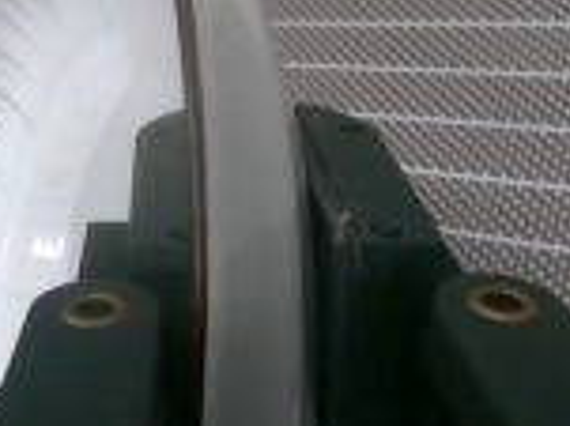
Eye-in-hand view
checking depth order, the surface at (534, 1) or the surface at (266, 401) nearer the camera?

The surface at (266, 401).

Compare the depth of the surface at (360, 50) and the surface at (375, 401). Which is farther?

The surface at (360, 50).

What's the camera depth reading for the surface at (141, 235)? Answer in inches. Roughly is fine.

~3 inches.

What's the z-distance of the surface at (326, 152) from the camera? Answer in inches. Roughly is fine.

~4 inches.

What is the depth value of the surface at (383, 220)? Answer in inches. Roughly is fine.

~3 inches.

